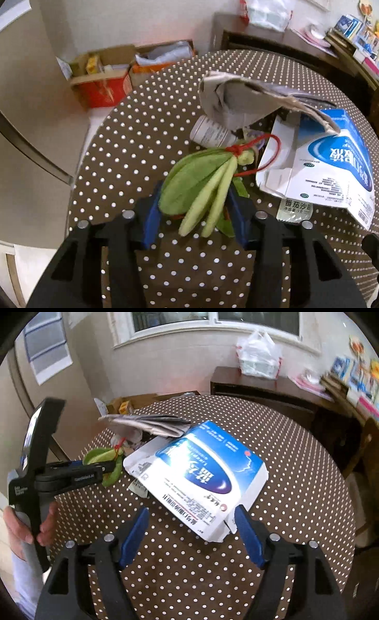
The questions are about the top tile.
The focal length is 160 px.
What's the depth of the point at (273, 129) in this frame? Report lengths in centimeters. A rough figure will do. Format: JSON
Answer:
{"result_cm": 14}
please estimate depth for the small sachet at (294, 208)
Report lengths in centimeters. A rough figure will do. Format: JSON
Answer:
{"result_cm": 12}
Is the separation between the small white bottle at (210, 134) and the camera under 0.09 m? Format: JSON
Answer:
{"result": false}
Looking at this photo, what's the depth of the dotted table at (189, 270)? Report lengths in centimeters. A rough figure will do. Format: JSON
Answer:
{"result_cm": 10}
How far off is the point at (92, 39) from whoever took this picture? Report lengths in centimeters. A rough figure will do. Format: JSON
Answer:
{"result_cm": 73}
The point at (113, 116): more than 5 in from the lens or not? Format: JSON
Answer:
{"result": true}
